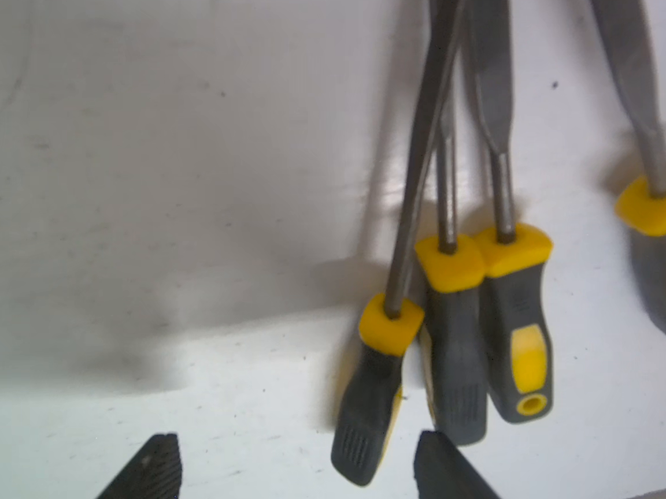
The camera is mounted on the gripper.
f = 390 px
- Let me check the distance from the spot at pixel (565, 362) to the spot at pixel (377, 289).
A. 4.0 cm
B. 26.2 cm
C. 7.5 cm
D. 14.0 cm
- C. 7.5 cm
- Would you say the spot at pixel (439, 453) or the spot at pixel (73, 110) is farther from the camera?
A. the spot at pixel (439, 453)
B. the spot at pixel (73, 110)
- A. the spot at pixel (439, 453)
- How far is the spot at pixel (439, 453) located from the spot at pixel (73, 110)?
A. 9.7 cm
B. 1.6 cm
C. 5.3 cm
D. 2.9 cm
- A. 9.7 cm
